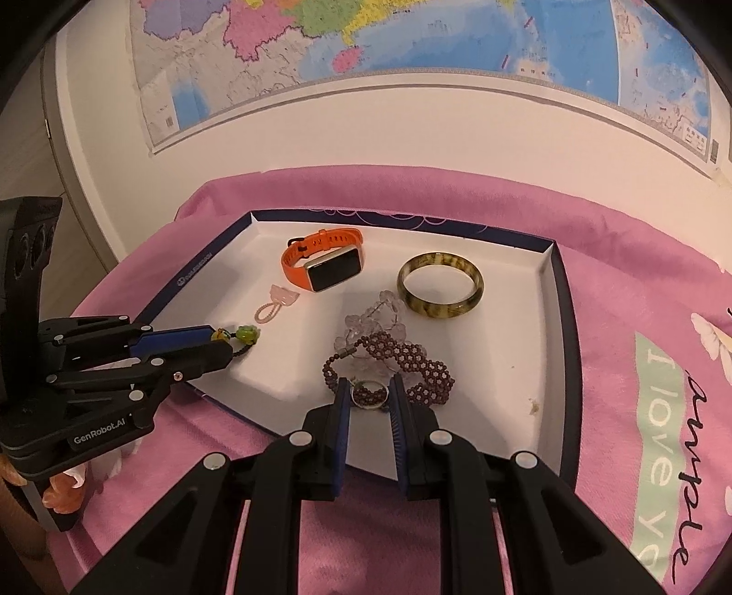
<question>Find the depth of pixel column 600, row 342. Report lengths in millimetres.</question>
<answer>Roughly 143 millimetres.</answer>
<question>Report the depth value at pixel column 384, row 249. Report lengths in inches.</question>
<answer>Around 9.2 inches.</answer>
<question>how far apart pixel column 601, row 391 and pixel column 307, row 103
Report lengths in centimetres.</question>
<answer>approx 39.4 centimetres</answer>
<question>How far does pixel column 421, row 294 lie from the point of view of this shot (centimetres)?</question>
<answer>Somewhere near 19.3 centimetres.</answer>
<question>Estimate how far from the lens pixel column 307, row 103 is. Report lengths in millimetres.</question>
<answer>Pixel column 307, row 103 sits about 259 millimetres away.</answer>
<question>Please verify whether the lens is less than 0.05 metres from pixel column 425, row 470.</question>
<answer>no</answer>
